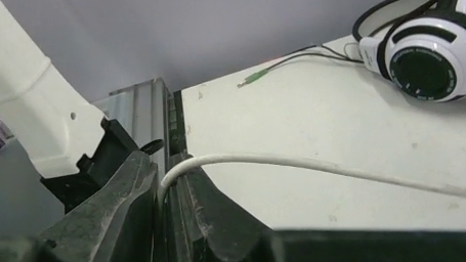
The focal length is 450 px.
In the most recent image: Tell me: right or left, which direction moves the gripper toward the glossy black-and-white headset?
Right
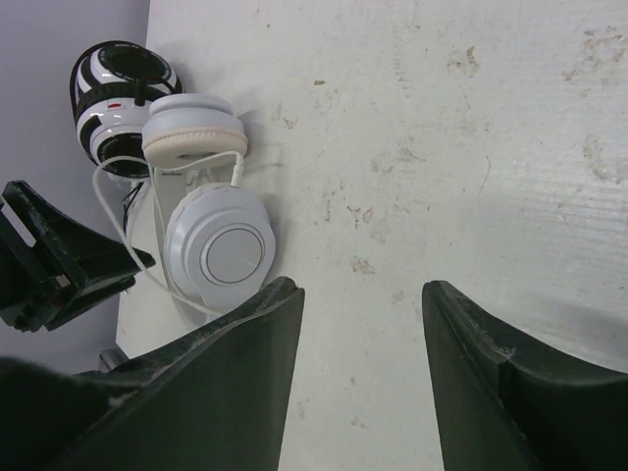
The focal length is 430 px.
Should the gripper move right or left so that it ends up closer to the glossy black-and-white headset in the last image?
Left
